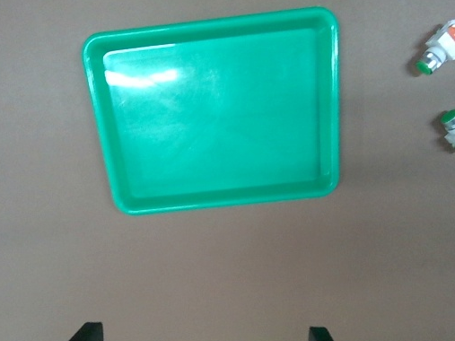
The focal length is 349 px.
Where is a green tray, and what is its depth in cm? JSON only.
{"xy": [217, 121], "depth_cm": 50.4}
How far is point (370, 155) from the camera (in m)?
0.525
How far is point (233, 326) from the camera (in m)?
0.626
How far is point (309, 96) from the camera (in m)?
0.493
